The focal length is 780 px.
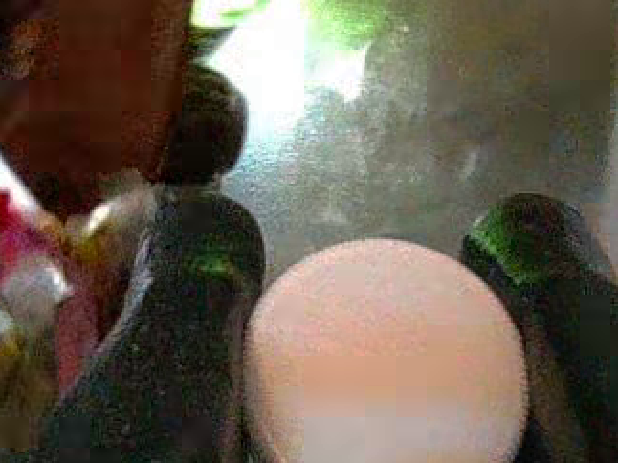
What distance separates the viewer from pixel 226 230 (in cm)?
7.9

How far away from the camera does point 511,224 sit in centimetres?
8.4

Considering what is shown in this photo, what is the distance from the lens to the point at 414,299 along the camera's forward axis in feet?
0.249

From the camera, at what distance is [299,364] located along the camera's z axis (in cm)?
7.5

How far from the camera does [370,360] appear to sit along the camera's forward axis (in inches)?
2.95

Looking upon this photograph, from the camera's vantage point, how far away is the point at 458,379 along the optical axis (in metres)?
0.076

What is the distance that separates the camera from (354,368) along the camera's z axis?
0.244ft

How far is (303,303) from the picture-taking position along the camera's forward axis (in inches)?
3.01
